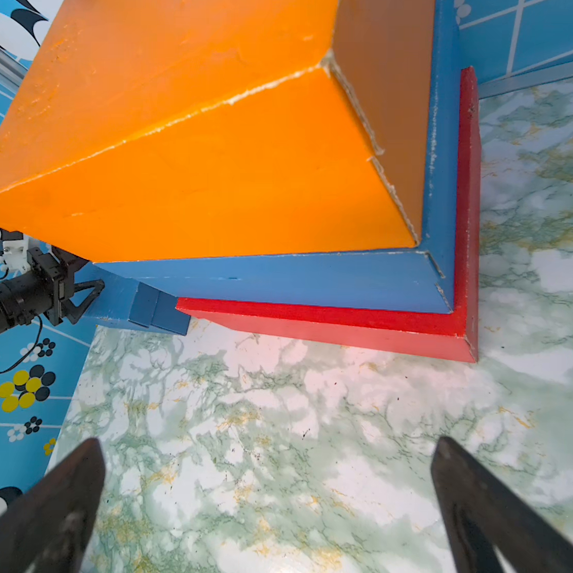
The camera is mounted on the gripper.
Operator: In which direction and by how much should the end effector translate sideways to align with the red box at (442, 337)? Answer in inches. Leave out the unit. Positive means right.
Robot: +5.5
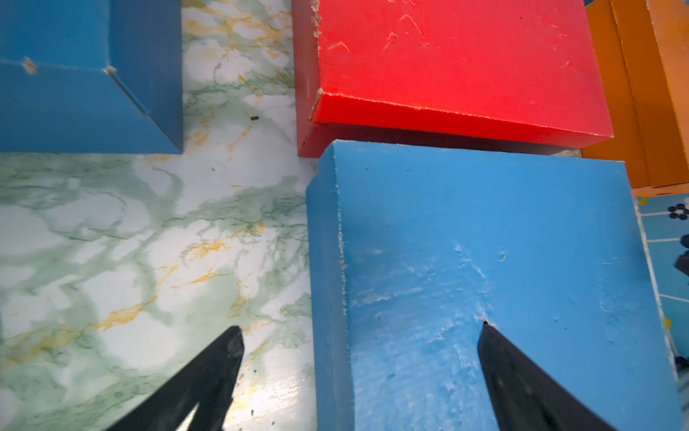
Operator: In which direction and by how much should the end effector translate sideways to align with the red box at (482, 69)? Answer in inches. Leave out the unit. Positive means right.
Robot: +4.1
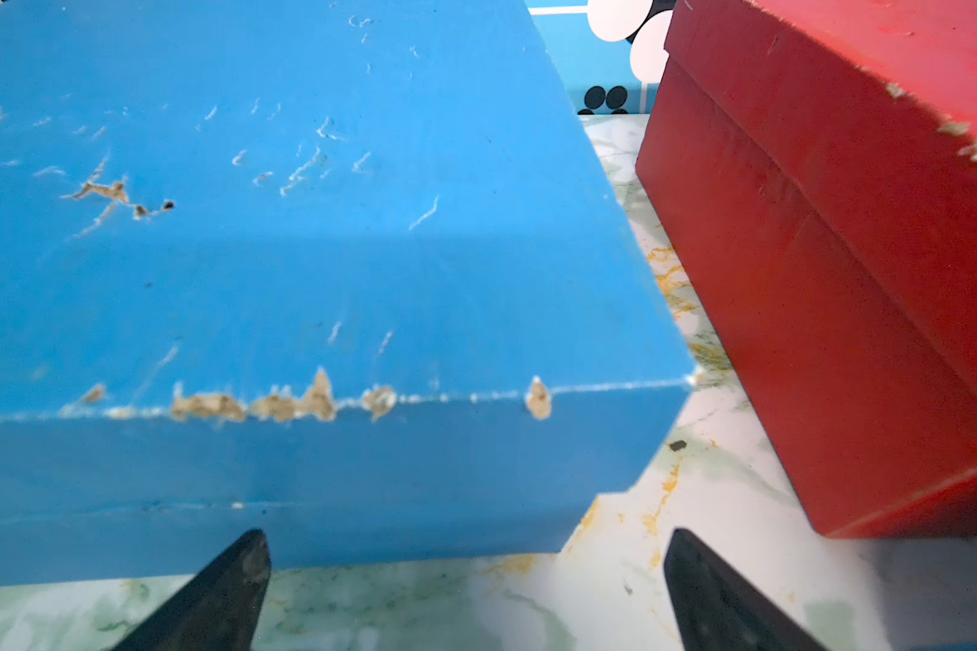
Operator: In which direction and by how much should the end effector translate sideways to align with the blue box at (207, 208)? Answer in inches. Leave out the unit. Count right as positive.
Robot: -2.3
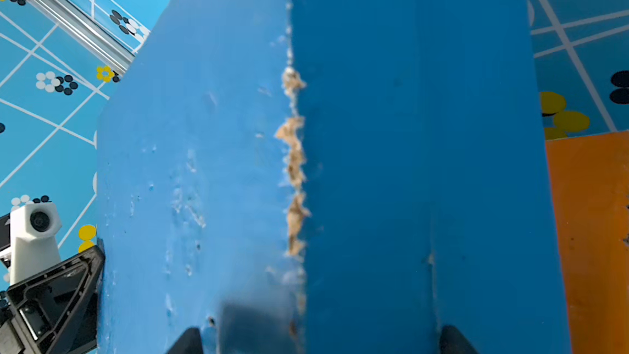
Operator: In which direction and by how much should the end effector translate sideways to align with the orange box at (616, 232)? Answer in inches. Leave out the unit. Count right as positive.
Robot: +6.5
